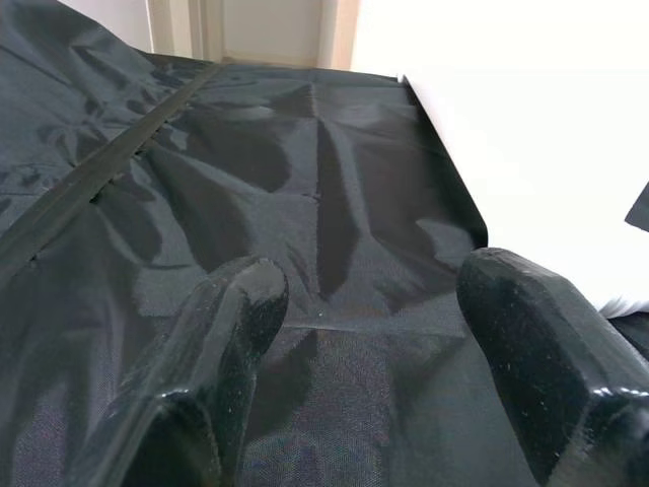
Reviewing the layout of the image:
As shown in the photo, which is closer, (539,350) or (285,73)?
(539,350)

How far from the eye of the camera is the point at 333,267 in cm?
19.0

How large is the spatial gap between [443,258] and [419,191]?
7.6cm

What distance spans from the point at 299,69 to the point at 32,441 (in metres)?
0.521

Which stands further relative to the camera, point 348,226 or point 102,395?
point 348,226

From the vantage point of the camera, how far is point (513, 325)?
7.6 centimetres

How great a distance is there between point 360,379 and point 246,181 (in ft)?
0.519

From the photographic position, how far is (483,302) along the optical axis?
0.293ft

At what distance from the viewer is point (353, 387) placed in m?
0.133

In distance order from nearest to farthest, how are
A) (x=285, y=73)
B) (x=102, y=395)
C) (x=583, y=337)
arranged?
(x=583, y=337) < (x=102, y=395) < (x=285, y=73)

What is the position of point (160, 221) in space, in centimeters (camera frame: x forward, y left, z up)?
(20.6, 8.6, 1.1)

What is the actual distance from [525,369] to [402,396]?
6.7 cm

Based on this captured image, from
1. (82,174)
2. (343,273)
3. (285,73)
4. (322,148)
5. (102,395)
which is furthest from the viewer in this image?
(285,73)

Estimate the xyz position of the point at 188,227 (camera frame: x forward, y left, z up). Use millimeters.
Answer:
(204, 71, 8)

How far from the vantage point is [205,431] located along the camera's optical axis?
60mm

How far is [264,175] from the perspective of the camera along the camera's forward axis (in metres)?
0.265

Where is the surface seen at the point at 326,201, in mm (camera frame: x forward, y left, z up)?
(244, 3, 25)

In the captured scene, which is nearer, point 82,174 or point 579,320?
point 579,320

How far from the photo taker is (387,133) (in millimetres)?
363

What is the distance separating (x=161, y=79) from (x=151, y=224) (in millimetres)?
282

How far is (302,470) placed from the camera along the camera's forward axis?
0.109 meters

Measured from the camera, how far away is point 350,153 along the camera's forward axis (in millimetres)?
313
